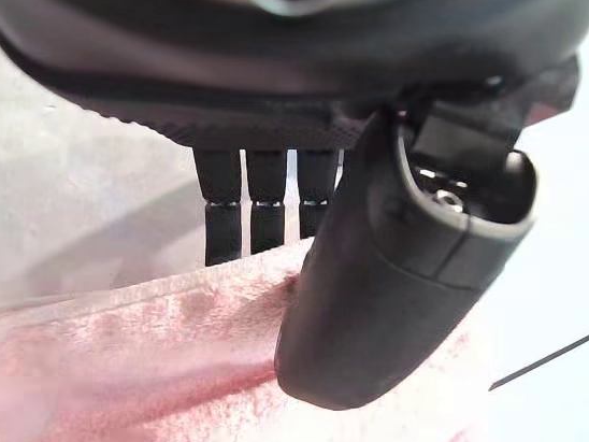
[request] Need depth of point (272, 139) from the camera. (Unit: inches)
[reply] around 3.3 in
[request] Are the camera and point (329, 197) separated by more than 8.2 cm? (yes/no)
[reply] yes
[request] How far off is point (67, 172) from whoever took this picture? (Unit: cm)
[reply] around 19.6 cm
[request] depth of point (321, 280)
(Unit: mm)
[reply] around 70 mm
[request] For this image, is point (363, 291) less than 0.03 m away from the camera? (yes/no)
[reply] no
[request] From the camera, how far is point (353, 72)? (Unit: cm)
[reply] around 4.9 cm
